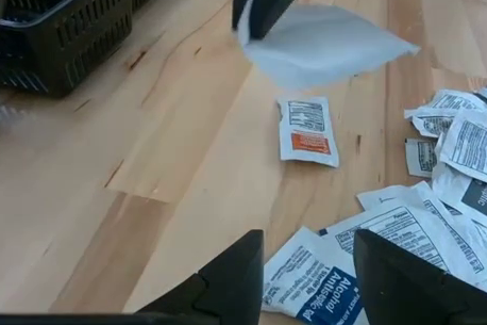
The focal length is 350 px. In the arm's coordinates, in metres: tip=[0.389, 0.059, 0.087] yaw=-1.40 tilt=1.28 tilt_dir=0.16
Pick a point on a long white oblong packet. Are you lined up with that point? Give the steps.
Long white oblong packet: at (312, 292)
Going straight down, the gripper lands at: (304, 310)
Gap right in the picture ≈ 0.003 m
Gap up in the picture ≈ 0.008 m
Picture right, in the arm's axes = (cos(yaw), sin(yaw)) = (cos(-1.40), sin(-1.40)) = (0.170, -0.985)
Picture up, in the arm's axes = (-sin(yaw), cos(yaw)) = (0.985, 0.170)
Move = gap right × picture right + gap up × picture up = 0.003 × (0.170, -0.985) + 0.008 × (0.985, 0.170) = (0.008, -0.002) m
Target = tip + move = (0.389, 0.059) + (0.008, -0.002) = (0.397, 0.057) m
Length of the move = √(0.008² + (-0.002)²) = 0.008 m
Lined up (within 0.02 m)? 0.008 < 0.02, so yes
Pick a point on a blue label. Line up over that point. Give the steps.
Blue label: at (331, 311)
Going straight down, the gripper lands at: (304, 310)
Gap right in the picture ≈ 0.010 m
Gap up in the picture ≈ 0.000 m
Picture right, in the arm's axes = (cos(yaw), sin(yaw)) = (cos(-1.40), sin(-1.40)) = (0.170, -0.985)
Picture up, in the arm's axes = (-sin(yaw), cos(yaw)) = (0.985, 0.170)
Move = gap right × picture right + gap up × picture up = 0.010 × (0.170, -0.985) + 0.000 × (0.985, 0.170) = (0.002, -0.010) m
Target = tip + move = (0.389, 0.059) + (0.002, -0.010) = (0.391, 0.049) m
Length of the move = √(0.002² + (-0.010)²) = 0.010 m
Lined up already (within 0.02 m)? 0.010 < 0.02, so yes
